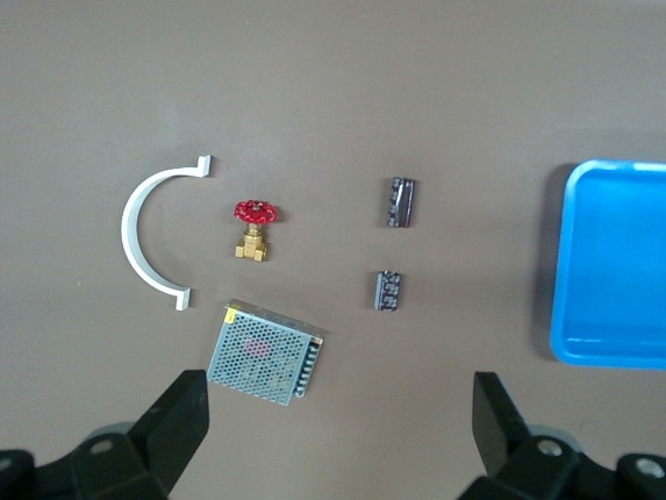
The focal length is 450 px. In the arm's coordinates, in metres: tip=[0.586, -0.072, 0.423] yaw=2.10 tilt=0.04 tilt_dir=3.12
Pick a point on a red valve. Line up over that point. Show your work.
Red valve: at (255, 212)
Going straight down, the gripper lands at: (354, 256)
Gap right in the picture ≈ -0.121 m
Gap up in the picture ≈ 0.061 m
Picture right, in the arm's axes = (cos(yaw), sin(yaw)) = (cos(2.10), sin(2.10)) = (-0.505, 0.863)
Picture up, in the arm's axes = (-sin(yaw), cos(yaw)) = (-0.863, -0.505)
Move = gap right · picture right + gap up · picture up = -0.121 · (-0.505, 0.863) + 0.061 · (-0.863, -0.505) = (0.008, -0.135) m
Target = tip + move = (0.586, -0.072) + (0.008, -0.135) = (0.594, -0.207) m
Length of the move = √(0.008² + (-0.135)²) = 0.135 m
Already lined up (within 0.02 m)? 0.135 ≥ 0.02, so no
